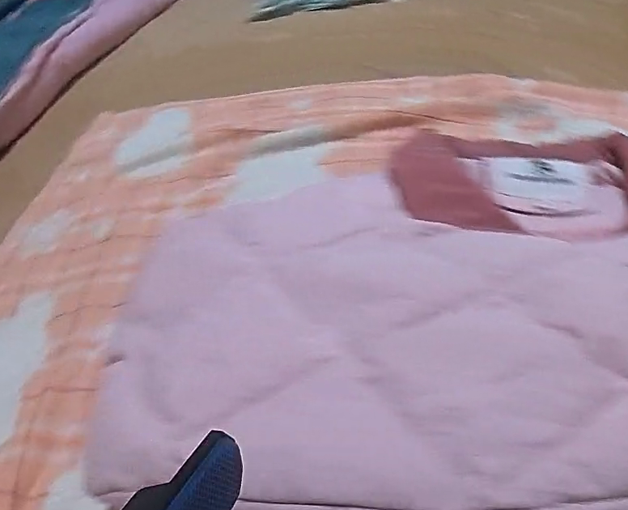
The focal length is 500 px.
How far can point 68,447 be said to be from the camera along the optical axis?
0.858 feet

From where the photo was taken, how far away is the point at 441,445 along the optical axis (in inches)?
6.46

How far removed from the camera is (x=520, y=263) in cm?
22.2

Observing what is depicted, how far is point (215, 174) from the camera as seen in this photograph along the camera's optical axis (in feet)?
1.50

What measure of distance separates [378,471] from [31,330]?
310mm

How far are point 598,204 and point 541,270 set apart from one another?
166 millimetres

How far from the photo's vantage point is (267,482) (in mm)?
170

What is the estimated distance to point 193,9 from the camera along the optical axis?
1.05 meters

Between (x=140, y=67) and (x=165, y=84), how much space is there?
0.440 feet

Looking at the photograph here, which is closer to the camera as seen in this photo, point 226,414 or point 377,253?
point 226,414

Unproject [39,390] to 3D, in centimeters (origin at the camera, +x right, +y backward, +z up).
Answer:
(-19.6, -30.0, -8.5)

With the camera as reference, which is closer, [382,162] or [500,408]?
[500,408]

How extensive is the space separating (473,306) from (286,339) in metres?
0.08

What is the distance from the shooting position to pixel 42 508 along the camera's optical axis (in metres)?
0.23

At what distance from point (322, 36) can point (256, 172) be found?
15.97 inches

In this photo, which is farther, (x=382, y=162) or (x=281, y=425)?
(x=382, y=162)

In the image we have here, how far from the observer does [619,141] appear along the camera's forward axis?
37.3cm

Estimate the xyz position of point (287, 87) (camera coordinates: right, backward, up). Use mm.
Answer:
(-40, -597, 207)

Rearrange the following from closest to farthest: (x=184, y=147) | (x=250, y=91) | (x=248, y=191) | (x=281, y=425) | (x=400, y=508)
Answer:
(x=400, y=508) < (x=281, y=425) < (x=248, y=191) < (x=184, y=147) < (x=250, y=91)

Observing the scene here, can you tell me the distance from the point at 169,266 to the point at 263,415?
0.374ft

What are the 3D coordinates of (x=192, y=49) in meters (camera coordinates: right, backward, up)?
(-0.222, -0.785, 0.345)

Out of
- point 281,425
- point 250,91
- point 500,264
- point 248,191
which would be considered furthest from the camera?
point 250,91

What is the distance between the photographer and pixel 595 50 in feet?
2.17
